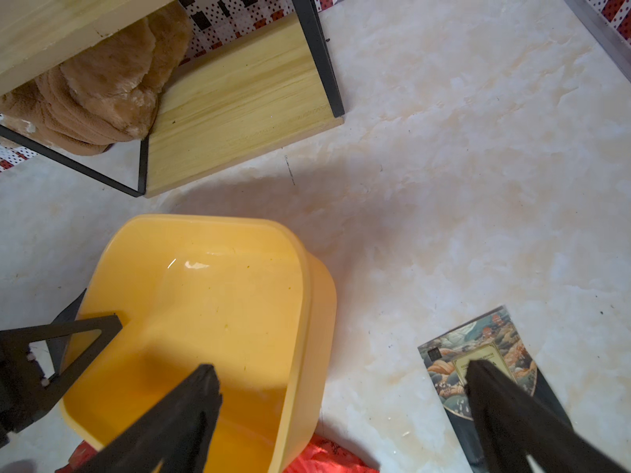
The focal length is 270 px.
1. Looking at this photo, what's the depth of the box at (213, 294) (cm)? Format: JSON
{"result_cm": 29}
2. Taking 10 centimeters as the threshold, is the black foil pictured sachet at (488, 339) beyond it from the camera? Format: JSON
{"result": true}
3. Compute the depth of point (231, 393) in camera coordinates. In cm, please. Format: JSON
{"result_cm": 25}
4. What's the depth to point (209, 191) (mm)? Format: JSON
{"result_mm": 364}
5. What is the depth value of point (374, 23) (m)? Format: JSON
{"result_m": 0.35}
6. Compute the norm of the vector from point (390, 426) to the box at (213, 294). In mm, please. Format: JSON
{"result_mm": 207}
